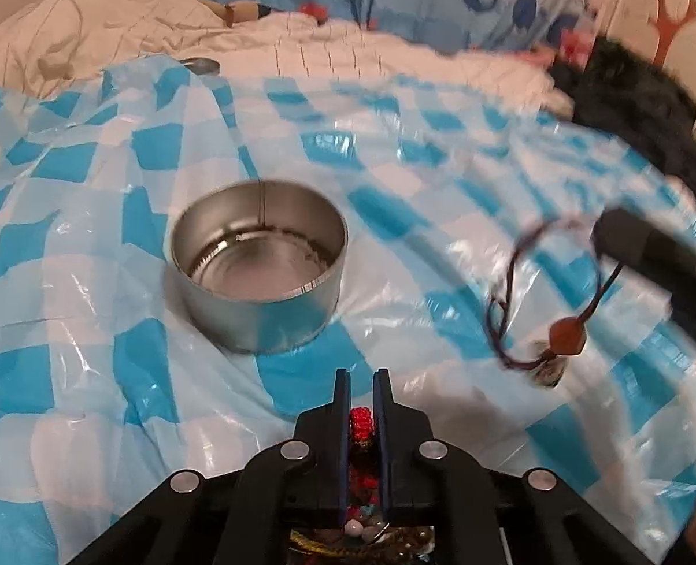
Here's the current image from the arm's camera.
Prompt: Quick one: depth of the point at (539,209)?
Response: 31.5 centimetres

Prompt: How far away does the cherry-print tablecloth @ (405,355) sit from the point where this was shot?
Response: cherry-print tablecloth not found

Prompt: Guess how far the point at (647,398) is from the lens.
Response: 18.3 centimetres

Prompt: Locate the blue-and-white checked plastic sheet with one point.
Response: (70,319)

